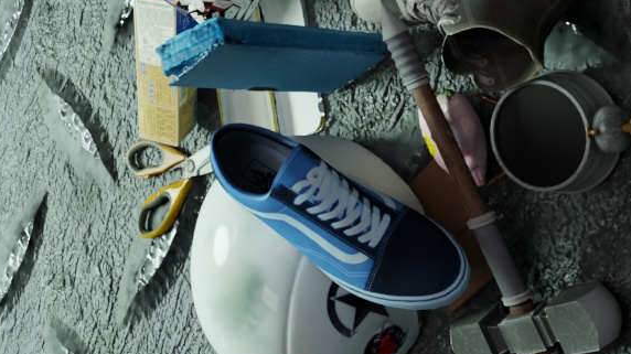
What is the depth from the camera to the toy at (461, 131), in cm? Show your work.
Opposite edges: (438, 94), (480, 186)
Physical span parallel to the image plane ≈ 9.0 cm
Apparent span = sqrt((480 - 438)^2 + (186 - 94)^2) = 101 px
Focal length ≈ 1010 px
Distance = focal length * physical span / apparent span = 1010 * 9.0 / 101 = 90.0 cm
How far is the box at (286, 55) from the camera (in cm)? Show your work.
Opposite edges: (158, 47), (386, 58)
Physical span parallel to the image plane ≈ 21.5 cm
Apparent span = sqrt((386 - 158)^2 + (58 - 47)^2) = 228 px
Distance = focal length * physical span / apparent span = 1010 * 21.5 / 228 = 95.2 cm
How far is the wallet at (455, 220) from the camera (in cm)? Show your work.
Opposite edges: (430, 160), (471, 298)
Physical span parallel to the image plane ≈ 13.2 cm
Apparent span = sqrt((471 - 430)^2 + (298 - 160)^2) = 144 px
Distance = focal length * physical span / apparent span = 1010 * 13.2 / 144 = 92.6 cm
